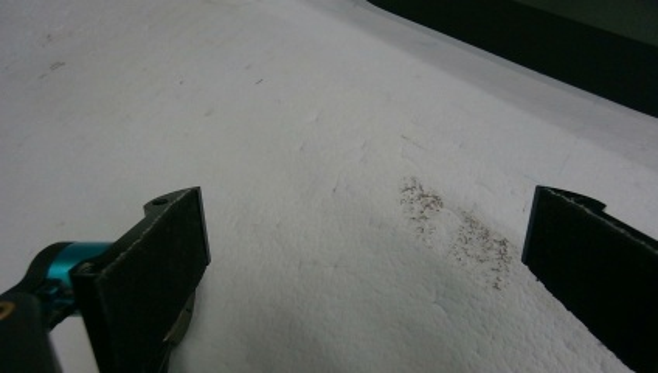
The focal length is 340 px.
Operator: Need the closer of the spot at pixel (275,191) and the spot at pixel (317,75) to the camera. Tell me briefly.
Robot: The spot at pixel (275,191).
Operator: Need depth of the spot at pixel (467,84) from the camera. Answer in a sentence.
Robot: The depth is 17.5 centimeters.
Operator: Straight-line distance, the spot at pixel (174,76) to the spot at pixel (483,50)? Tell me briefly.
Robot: Best guess: 17.4 centimeters.
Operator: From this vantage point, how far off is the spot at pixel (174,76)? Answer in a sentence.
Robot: It's 18.9 centimeters away.
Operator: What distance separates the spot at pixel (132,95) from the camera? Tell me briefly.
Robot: Estimated at 18.4 centimeters.
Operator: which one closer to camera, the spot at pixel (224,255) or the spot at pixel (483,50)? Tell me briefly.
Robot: Looks like the spot at pixel (224,255).
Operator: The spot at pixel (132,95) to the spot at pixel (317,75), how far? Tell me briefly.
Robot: Looks like 10.2 centimeters.
